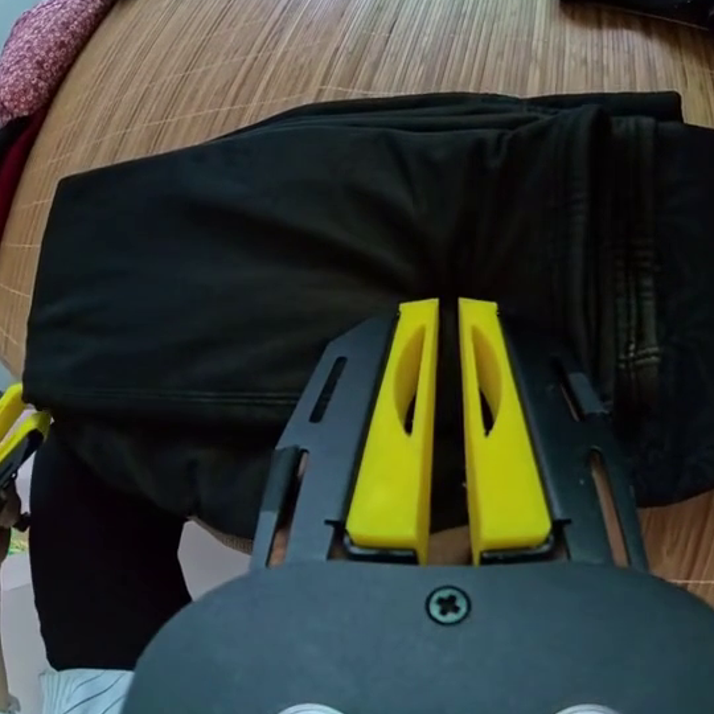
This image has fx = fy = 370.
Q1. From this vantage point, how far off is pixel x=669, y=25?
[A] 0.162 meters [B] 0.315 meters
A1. A

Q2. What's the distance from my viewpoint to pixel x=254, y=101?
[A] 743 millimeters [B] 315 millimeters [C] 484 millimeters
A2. B

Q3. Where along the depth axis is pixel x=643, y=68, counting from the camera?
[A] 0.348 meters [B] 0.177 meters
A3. B

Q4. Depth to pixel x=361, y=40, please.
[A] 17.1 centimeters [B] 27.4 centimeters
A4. B

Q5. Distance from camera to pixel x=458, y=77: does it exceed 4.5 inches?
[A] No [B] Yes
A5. B

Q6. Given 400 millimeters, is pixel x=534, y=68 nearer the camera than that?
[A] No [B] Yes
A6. B

